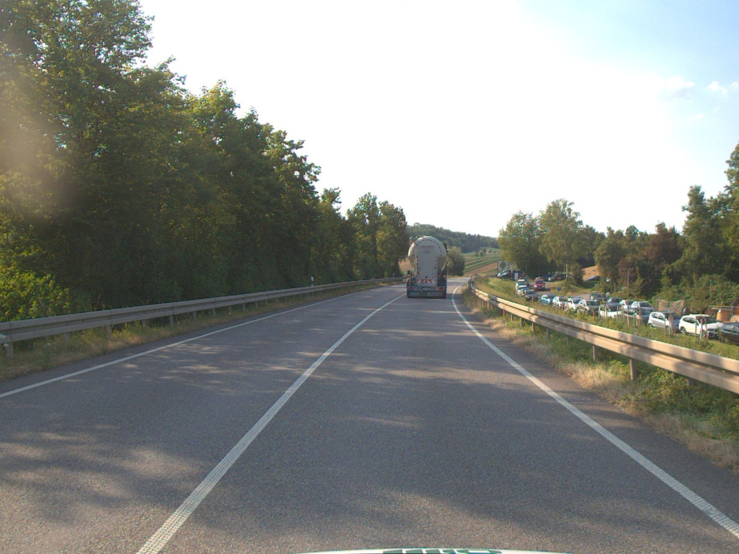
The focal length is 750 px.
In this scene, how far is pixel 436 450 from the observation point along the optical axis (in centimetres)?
672

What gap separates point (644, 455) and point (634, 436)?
824 millimetres

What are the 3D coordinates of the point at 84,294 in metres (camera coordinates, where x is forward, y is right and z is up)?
(23.25, -8.71, -0.51)

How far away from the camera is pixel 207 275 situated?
3411cm

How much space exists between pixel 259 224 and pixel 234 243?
4.15 m

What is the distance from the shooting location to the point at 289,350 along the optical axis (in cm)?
1537

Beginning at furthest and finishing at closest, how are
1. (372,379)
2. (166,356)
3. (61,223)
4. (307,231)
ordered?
(307,231)
(61,223)
(166,356)
(372,379)

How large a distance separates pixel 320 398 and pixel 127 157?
16.2 metres

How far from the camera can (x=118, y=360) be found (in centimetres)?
1336

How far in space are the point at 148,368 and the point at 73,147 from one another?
12.0 metres

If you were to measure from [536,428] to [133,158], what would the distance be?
749 inches

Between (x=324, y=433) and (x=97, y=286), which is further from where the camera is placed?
(x=97, y=286)

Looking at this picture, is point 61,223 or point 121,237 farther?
point 121,237

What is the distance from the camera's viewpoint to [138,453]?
21.4 feet

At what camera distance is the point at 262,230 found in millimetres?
46030

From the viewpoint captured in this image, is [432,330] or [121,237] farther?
[121,237]

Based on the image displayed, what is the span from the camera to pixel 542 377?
37.9 ft

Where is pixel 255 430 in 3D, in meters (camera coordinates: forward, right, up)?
(7.50, -1.14, -1.46)

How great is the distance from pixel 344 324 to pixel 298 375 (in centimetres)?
1192

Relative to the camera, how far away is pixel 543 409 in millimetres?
8763

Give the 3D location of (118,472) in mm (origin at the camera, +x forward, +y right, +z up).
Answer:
(5968, -1977, -1464)

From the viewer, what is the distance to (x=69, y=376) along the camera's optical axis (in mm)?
11346

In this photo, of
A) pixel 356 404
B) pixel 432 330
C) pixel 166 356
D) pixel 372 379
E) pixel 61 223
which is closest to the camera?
pixel 356 404
